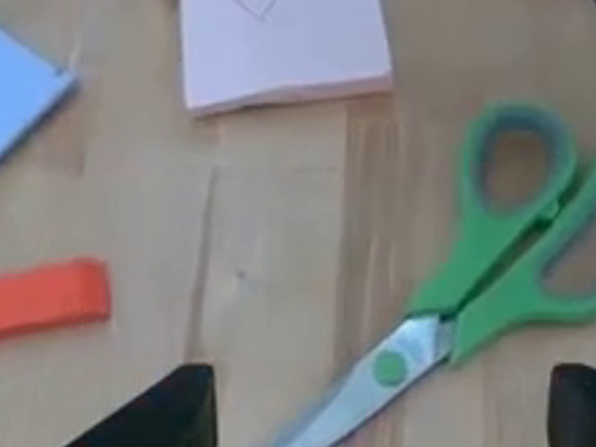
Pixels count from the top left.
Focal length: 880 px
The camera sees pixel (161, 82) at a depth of 0.333 meters.
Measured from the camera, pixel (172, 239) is 0.300 meters away.
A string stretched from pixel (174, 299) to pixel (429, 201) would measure 0.092 meters.
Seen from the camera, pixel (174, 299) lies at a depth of 0.289 meters.
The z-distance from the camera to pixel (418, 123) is 0.316 meters.
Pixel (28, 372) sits 0.280 meters from the camera.
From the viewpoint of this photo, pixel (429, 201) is 0.300 meters away.
